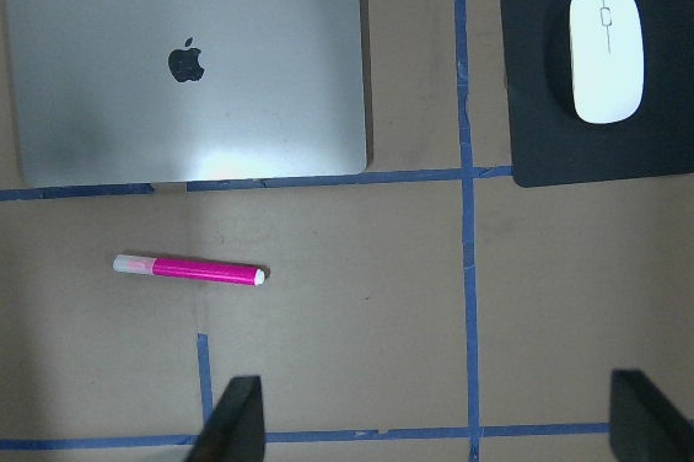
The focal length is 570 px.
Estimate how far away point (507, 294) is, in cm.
50.4
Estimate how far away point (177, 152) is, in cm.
49.2
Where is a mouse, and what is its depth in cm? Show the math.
Position in the image: (604, 26)
Opposite edges: (571, 56), (643, 53)
Apparent span = sqrt((643 - 571)^2 + (56 - 53)^2) = 72 px
Physical span ≈ 5.8 cm
Depth = focal length * physical span / apparent span = 570 * 5.8 / 72 = 45.9 cm
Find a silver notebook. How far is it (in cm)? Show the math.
Position in the image: (184, 55)
Opposite edges: (11, 64), (360, 46)
Apparent span = sqrt((360 - 11)^2 + (64 - 46)^2) = 349 px
Physical span ≈ 30.0 cm
Depth = focal length * physical span / apparent span = 570 * 30.0 / 349 = 49.0 cm
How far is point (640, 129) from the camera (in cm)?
48.8
